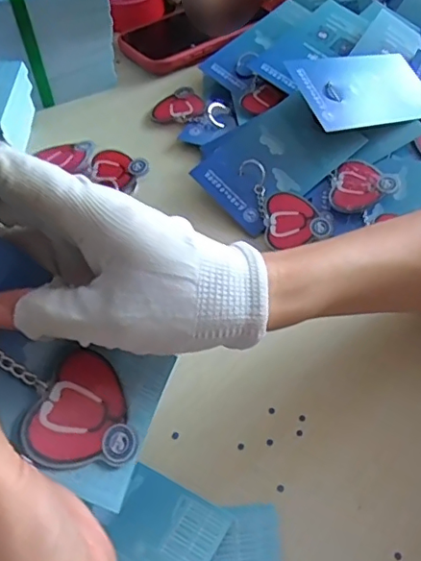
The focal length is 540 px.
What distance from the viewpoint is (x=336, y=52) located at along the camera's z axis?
515 millimetres

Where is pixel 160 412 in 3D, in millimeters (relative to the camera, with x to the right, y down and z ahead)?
(-31, 83, 346)

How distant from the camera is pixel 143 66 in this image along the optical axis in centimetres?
56.8

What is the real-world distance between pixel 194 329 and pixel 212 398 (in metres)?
0.143

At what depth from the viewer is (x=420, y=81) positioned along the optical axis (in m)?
0.486

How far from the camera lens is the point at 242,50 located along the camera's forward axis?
538 millimetres

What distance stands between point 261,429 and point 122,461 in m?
0.112

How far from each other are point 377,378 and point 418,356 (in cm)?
3.4

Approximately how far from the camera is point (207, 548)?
0.289 meters

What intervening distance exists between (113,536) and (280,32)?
487 millimetres

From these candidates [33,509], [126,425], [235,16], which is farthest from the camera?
[235,16]

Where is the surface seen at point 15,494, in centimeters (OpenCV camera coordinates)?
(-6.5, 7.2, 18.9)

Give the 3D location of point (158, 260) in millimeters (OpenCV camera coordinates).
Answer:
(-20, -8, 215)

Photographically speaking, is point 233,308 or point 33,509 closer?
point 33,509

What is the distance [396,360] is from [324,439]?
0.075m

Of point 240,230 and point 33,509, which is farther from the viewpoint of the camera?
point 240,230

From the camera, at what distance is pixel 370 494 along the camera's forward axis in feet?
1.025

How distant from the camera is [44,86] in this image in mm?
524

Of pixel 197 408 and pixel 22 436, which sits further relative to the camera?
pixel 197 408

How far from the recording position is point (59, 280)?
0.751 feet

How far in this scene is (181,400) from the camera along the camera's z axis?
1.160 ft

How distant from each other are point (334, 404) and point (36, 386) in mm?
188

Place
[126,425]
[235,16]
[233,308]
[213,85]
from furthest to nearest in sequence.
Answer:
[235,16] > [213,85] > [126,425] > [233,308]
